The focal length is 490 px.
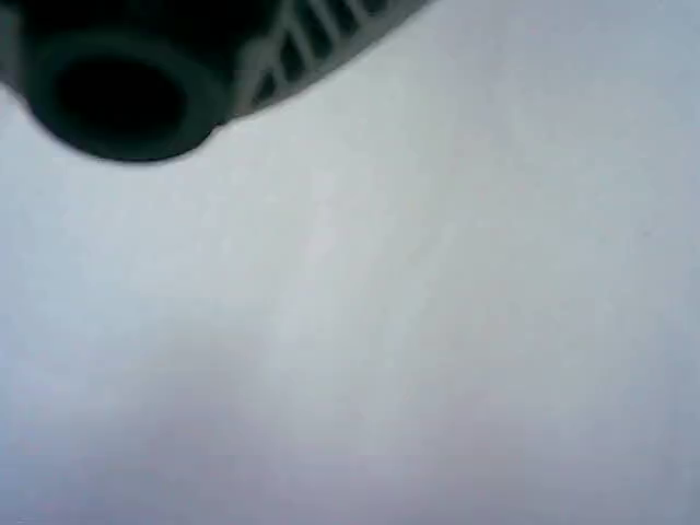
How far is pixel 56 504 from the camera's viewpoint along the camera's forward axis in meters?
0.239

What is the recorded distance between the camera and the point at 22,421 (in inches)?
8.78

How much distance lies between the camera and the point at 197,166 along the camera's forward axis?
180mm

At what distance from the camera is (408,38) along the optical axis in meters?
0.164

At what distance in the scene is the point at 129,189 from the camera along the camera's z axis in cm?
18.5

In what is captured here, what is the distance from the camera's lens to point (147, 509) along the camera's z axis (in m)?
0.237

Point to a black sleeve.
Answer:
(119,98)

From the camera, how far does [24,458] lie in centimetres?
23.0
